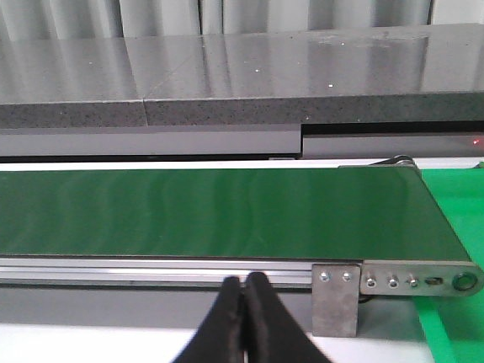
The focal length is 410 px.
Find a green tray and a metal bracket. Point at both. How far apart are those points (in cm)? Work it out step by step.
Green tray: pixel (480, 253), depth ≈ 40.1 cm
Metal bracket: pixel (336, 299), depth ≈ 30.6 cm
Gap in the image plane ≈ 16.0 cm
Depth gap = 40.1 - 30.6 = 9.5 cm
Distance = √(gap in the image plane² + depth gap²) = √(16.0² + 9.5²) = 18.6 cm
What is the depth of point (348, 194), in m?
0.377
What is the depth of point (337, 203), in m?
0.363
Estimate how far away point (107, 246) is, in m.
0.325
